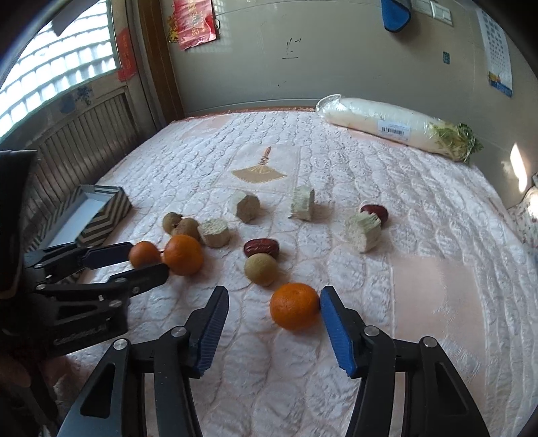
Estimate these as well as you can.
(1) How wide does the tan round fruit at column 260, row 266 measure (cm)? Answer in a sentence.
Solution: The tan round fruit at column 260, row 266 is approximately 2.4 cm in width.
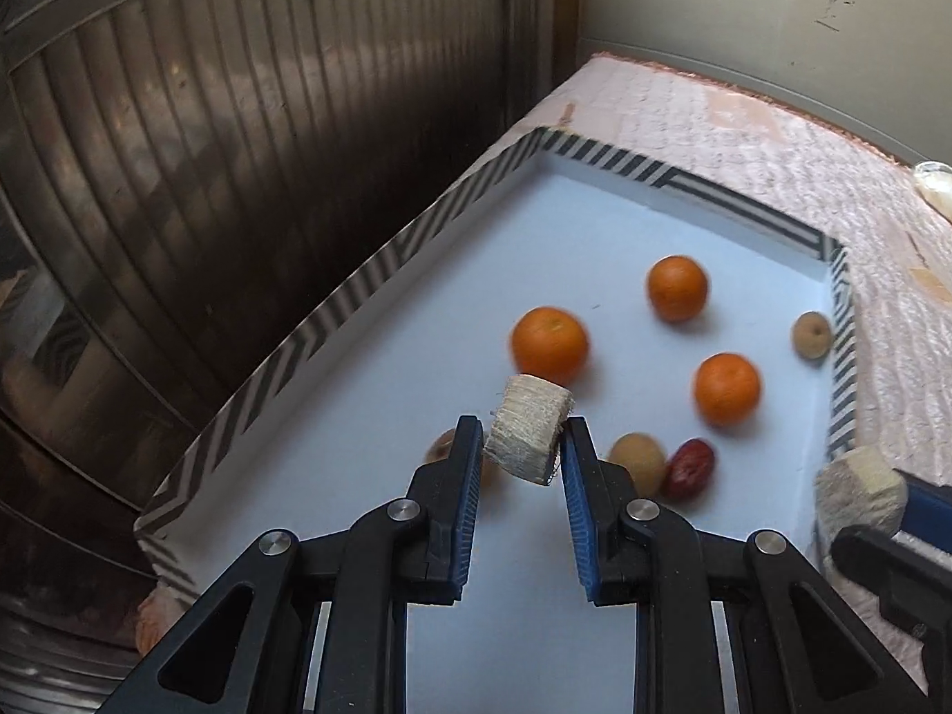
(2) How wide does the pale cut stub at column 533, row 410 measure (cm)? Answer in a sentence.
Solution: The pale cut stub at column 533, row 410 is approximately 1.7 cm in width.
